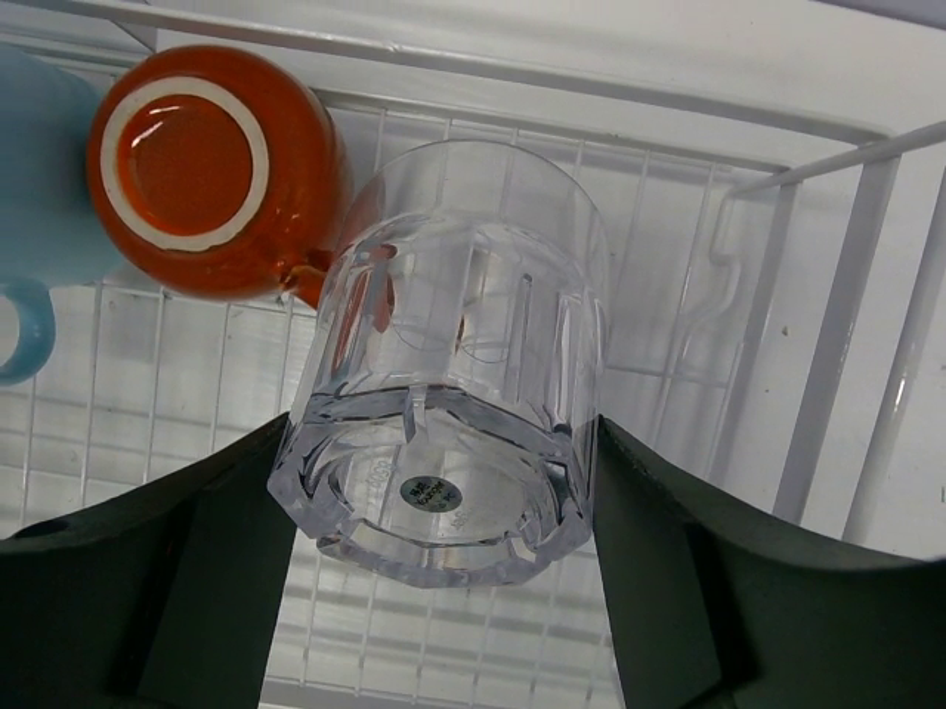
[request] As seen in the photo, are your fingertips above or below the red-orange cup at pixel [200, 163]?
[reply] Below.
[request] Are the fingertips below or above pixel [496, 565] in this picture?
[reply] Above.
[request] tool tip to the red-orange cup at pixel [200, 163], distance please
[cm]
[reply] 10.7 centimeters.
